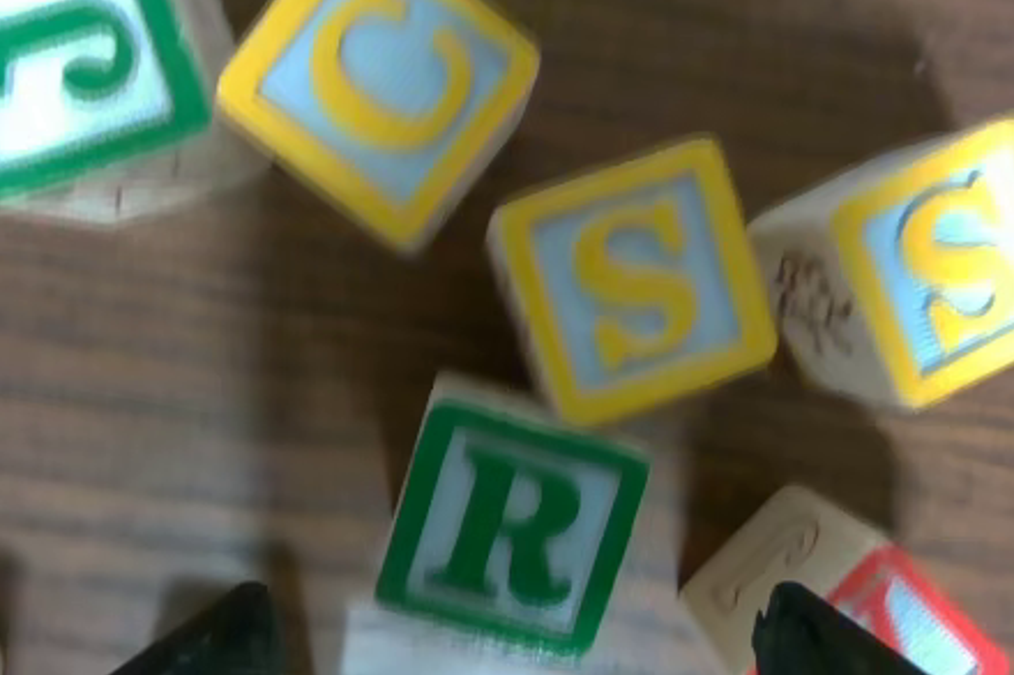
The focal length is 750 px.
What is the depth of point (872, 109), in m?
0.125
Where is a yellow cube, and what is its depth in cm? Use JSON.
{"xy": [376, 81], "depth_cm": 9.0}
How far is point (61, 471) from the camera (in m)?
0.121
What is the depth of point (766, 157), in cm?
12.5
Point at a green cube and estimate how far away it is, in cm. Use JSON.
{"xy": [524, 489], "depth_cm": 9.6}
